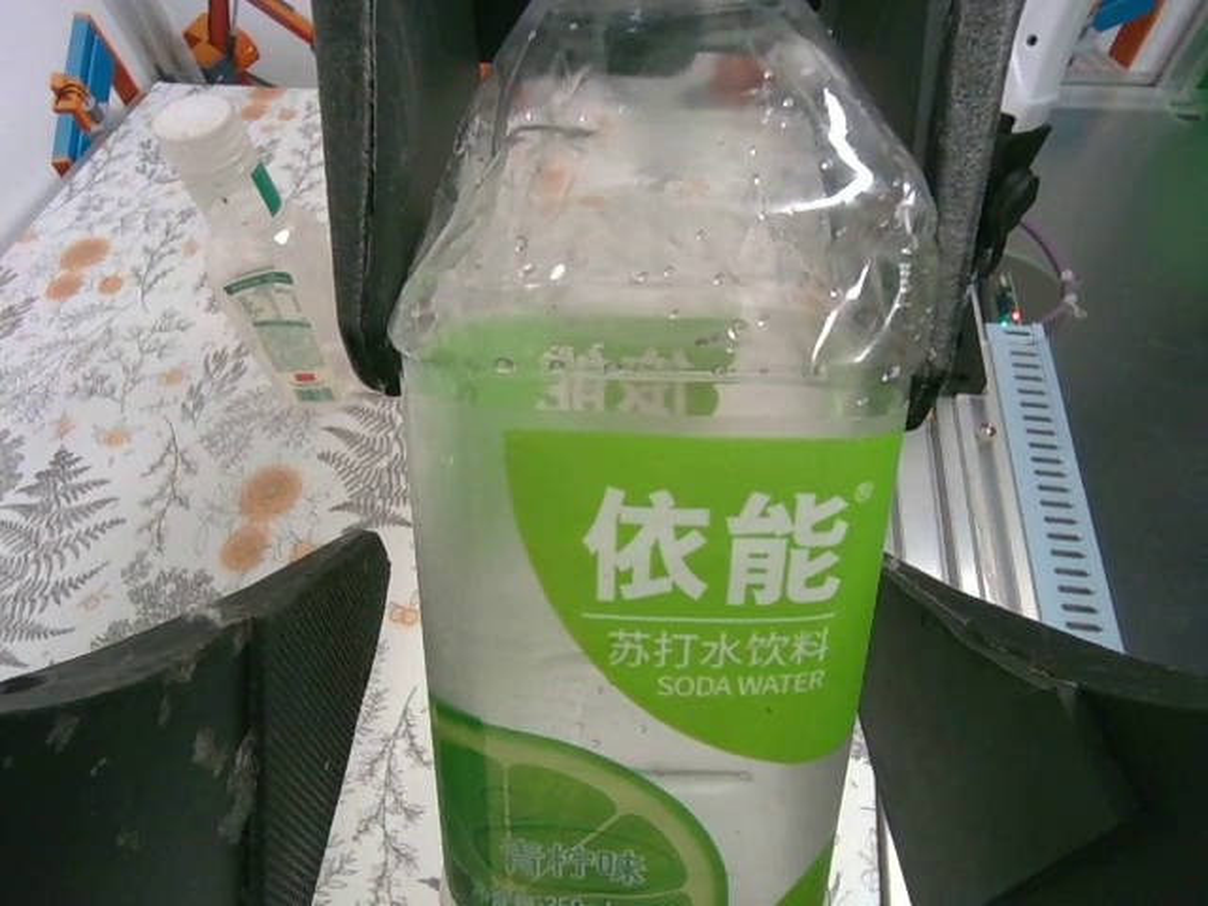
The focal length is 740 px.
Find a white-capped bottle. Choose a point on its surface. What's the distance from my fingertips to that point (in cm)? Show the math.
Where the fingertips would meet: pixel (603, 548), depth ≈ 14.9 cm
White-capped bottle: pixel (255, 255), depth ≈ 40.5 cm
Ahead = object depth - fingertip depth = 40.5 - 14.9 = 25.6 cm
Right of the fingertips ≈ -18.9 cm
Down from the fingertips ≈ -12.8 cm
Distance = √(ahead² + right² + down²) = √(25.6² + (-18.9)² + (-12.8)²) = 34.3 cm
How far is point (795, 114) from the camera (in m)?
0.074
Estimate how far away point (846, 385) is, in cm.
6.9
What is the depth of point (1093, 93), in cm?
67.8
